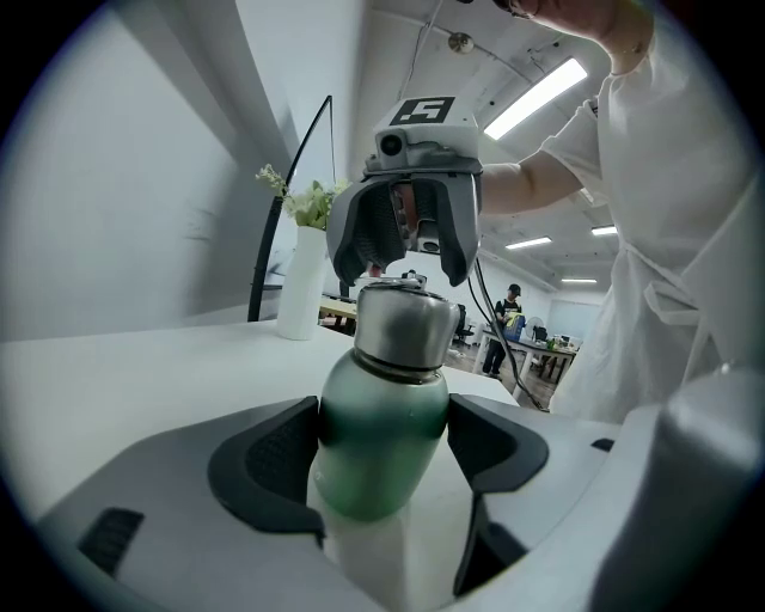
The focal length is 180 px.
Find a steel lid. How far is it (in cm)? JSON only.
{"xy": [408, 324], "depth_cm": 8.4}
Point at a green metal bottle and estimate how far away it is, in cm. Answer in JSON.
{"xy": [380, 436], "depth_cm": 7.7}
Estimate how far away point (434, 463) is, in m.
0.132
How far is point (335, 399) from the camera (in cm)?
8.7
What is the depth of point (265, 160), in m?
0.713
